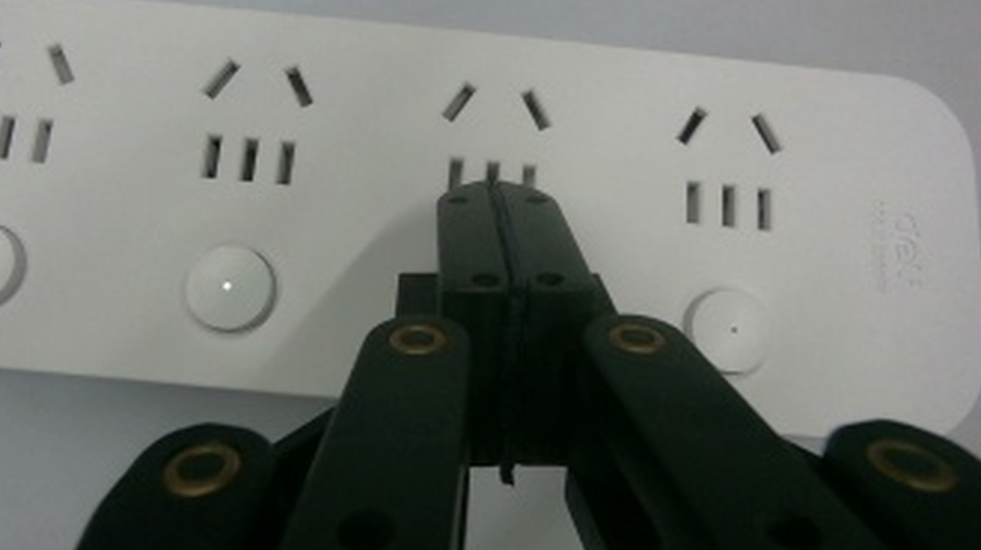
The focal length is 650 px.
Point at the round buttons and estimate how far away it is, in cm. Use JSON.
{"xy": [230, 283], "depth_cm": 10.7}
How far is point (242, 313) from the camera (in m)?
0.11
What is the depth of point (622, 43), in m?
0.15
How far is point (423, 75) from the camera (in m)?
0.12
